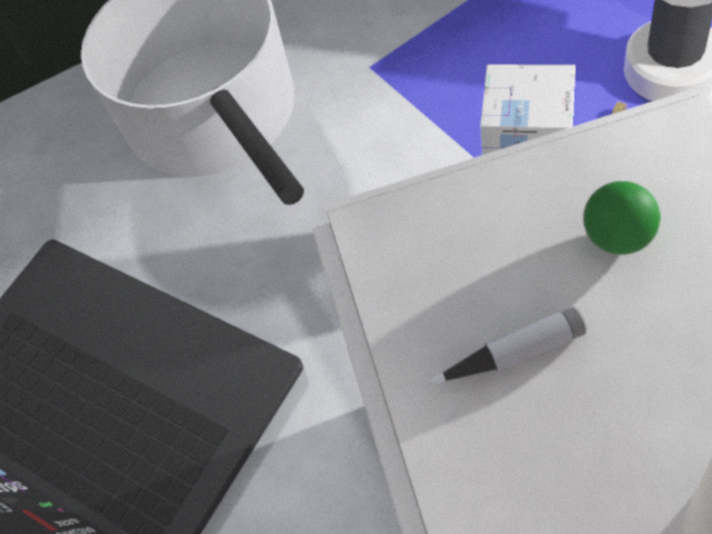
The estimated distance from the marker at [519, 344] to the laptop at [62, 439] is 496 millimetres.
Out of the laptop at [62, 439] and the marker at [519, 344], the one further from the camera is the laptop.
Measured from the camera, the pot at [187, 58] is 1052 millimetres away.
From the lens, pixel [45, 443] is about 818 millimetres away.
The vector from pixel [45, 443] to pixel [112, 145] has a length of 345 millimetres.
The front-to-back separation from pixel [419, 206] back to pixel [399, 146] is 398 millimetres.
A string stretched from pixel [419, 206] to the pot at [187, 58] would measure 593 millimetres.
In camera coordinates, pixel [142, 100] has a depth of 1028 millimetres.
